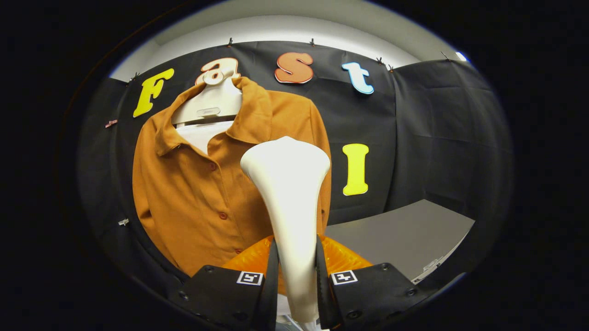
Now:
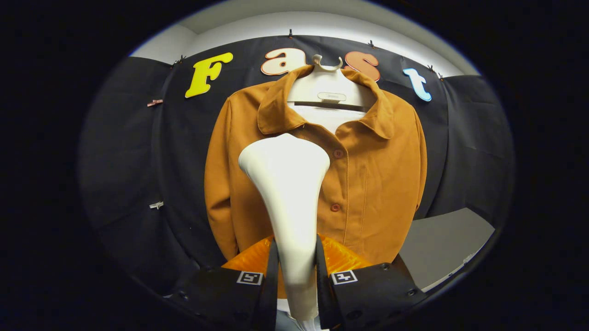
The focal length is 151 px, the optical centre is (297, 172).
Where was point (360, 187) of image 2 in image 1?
[242, 196]
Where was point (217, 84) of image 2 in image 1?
[158, 102]
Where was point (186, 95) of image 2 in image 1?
[133, 115]
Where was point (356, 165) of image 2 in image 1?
[233, 174]
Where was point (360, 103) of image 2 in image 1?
[236, 111]
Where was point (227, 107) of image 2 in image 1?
[142, 134]
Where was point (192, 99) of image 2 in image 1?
[138, 119]
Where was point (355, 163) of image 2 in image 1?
[232, 173]
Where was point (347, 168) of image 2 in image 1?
[222, 179]
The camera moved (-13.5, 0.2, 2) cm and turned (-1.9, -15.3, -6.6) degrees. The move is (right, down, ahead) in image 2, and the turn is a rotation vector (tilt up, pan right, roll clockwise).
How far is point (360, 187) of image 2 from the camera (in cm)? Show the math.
Match in image 1: (242, 196)
Lens distortion: too large to triangulate
Estimated depth ~ 22.8 cm
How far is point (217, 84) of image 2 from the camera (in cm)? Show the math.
Match in image 1: (158, 102)
Lens distortion: too large to triangulate
Estimated depth ~ 56.7 cm
